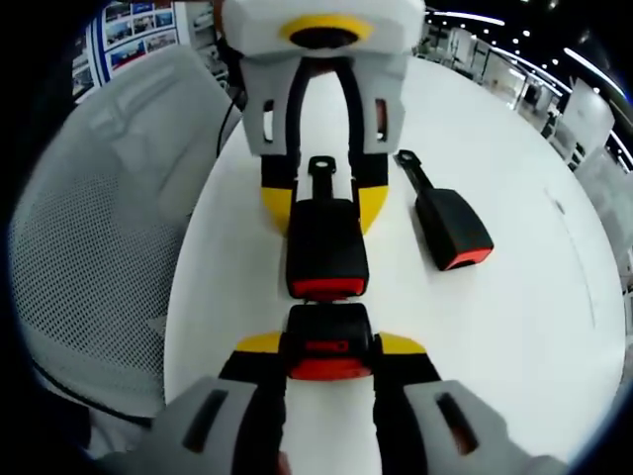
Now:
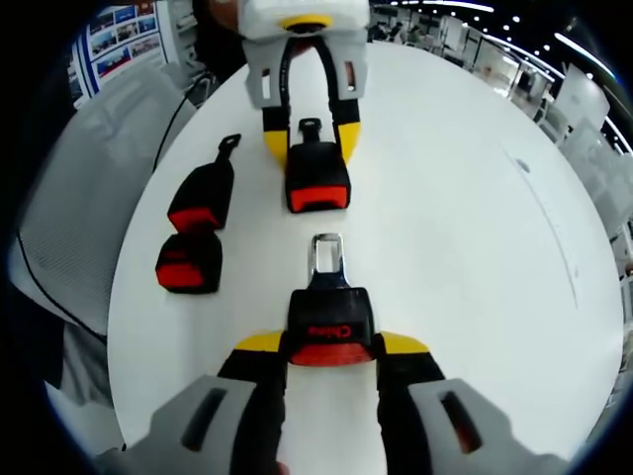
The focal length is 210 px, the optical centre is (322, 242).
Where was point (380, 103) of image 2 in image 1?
[452, 138]
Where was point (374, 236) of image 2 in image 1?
[493, 296]
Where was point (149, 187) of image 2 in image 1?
[199, 211]
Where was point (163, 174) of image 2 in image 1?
[219, 195]
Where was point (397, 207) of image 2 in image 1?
[502, 266]
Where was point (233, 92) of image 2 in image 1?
hidden
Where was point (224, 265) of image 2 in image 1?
hidden
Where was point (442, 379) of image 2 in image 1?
on the gripper
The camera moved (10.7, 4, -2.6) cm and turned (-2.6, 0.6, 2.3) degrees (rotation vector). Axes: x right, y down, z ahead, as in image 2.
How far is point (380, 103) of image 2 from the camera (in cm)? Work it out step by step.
Match in image 1: (452, 138)
Lens distortion: too large to triangulate
Depth ≈ 28.4 cm
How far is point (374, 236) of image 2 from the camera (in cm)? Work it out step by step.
Match in image 1: (493, 296)
Lens distortion: too large to triangulate
Depth ≈ 16.1 cm
